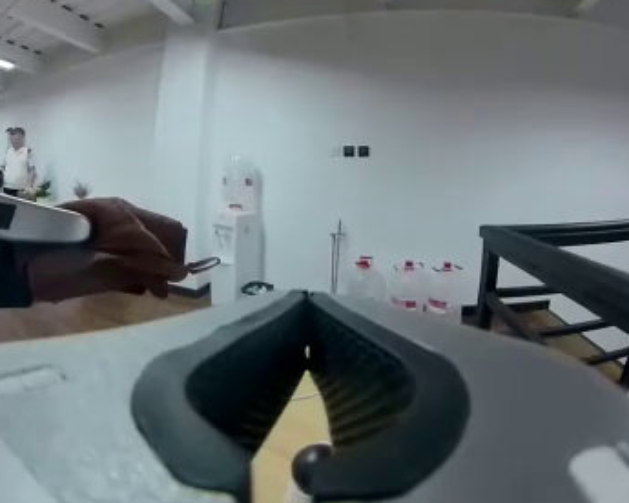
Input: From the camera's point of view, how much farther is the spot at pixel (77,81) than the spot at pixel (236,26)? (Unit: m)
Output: 0.42 metres
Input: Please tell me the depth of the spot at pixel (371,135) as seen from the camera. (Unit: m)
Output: 1.80 metres
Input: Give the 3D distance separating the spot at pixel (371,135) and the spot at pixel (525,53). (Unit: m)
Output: 1.36 metres
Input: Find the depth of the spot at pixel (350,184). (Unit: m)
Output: 1.93 metres
